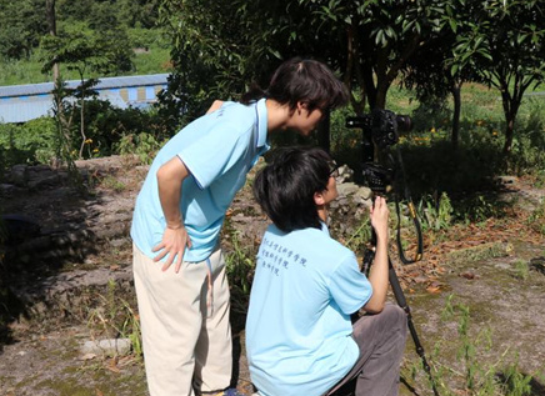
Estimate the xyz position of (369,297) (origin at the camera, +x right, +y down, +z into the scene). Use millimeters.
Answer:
(418, 431, 2820)

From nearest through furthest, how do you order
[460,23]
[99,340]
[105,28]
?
[99,340] < [460,23] < [105,28]

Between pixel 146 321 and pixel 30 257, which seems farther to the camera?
pixel 30 257

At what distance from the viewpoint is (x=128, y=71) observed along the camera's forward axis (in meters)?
28.9

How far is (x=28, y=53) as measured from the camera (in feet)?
105

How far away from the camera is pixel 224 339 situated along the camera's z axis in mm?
3367

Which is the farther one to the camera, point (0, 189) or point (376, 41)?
point (0, 189)

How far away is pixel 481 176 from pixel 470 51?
3275 millimetres

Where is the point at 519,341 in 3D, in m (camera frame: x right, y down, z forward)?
(1.57, 0.91, 4.10)

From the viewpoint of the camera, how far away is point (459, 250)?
5678 mm

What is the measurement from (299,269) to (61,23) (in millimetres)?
37773

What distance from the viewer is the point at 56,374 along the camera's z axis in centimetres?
397

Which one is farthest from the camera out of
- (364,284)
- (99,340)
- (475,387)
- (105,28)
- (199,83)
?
(105,28)

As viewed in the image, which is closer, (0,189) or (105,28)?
(0,189)

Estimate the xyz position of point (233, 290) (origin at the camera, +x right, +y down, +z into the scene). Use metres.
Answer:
(-0.28, 0.67, 4.76)

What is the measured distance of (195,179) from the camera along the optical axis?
8.74 feet

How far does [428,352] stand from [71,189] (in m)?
4.62

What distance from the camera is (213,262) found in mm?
3173

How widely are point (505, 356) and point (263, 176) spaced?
2.07 meters

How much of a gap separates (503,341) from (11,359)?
3079mm

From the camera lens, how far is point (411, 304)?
4.74m

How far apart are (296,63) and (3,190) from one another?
16.7 ft

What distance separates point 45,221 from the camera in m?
6.00
